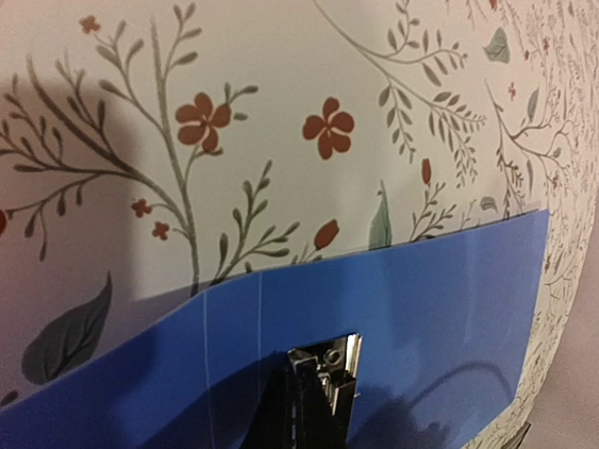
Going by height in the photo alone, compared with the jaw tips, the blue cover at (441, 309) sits higher.
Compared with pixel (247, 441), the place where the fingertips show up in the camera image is higher.
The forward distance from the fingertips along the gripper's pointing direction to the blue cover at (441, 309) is 0.047 metres.
